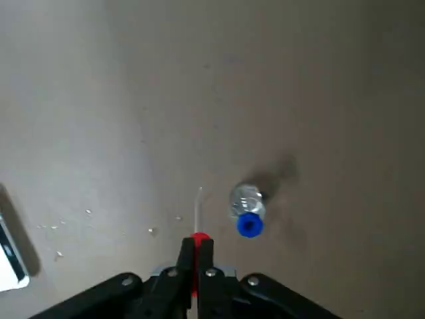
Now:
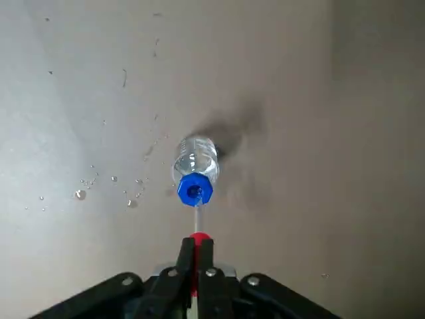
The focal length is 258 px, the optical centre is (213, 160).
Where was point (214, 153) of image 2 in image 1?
[260, 196]
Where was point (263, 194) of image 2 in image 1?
[299, 230]
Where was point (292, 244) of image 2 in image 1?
[328, 277]
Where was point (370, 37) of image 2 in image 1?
[376, 106]
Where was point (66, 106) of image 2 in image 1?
[149, 164]
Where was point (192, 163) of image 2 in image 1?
[245, 205]
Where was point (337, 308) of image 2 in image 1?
out of view
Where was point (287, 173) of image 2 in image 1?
[319, 213]
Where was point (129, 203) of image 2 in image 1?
hidden
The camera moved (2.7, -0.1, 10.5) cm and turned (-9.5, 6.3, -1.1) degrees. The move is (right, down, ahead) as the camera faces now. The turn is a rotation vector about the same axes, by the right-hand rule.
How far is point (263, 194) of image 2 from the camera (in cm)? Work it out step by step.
In image 1: (299, 230)
Lens distortion: small
With the camera's turn undone = (299, 230) rotated by (9.5, -6.3, 1.1) degrees = (265, 186)
Disparity in y = 186 − 194 = -8 px, too small to triangulate
Depth by eye ≈ 39.4 cm
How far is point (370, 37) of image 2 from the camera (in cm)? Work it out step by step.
In image 1: (376, 106)
Lens distortion: small
With the camera's turn undone = (376, 106) rotated by (9.5, -6.3, 1.1) degrees = (347, 67)
Disparity in y = 67 − 37 = 30 px
Pixels from centre = 67 − 160 = -93 px
Depth = (focal length × move down − pixels from centre × move ahead) / disparity = (258 × (-0.1) − (-93) × 10.5) / 30 = (-25.8 − (-976.5)) / 30 = 950.7 / 30 = 31.7 cm
